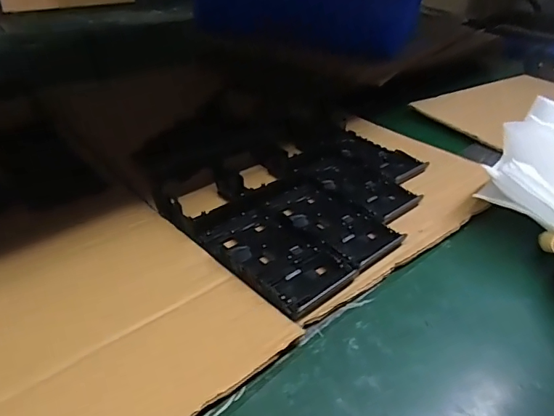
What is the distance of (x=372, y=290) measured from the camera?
1.316 feet

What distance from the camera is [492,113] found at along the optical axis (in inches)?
41.50

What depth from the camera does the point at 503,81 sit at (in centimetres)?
100.8

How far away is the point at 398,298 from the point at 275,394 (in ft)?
0.477

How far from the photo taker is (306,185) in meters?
0.514

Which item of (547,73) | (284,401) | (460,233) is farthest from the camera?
(547,73)

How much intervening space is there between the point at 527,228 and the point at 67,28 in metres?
1.040

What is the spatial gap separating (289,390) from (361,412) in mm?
50

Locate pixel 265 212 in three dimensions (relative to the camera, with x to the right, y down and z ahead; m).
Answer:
(-0.012, 0.005, 0.469)

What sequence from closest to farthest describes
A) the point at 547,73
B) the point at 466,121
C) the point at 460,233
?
the point at 460,233 → the point at 547,73 → the point at 466,121

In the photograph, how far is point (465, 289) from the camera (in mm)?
422

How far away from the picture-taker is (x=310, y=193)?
0.502 meters

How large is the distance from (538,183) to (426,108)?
76.0 centimetres

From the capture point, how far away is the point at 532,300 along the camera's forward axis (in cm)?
41.6

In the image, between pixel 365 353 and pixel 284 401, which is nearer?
pixel 284 401

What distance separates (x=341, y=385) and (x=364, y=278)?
0.102m

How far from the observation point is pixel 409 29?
0.837m

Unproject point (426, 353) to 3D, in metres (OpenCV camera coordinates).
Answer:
(0.115, 0.112, 0.352)

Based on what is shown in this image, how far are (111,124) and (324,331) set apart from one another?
426mm

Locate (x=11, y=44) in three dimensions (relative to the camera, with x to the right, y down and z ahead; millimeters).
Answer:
(-547, -336, 940)

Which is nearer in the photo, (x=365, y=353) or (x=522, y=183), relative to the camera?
(x=365, y=353)

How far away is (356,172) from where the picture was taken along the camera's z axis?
0.544m

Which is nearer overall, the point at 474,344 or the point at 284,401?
the point at 284,401
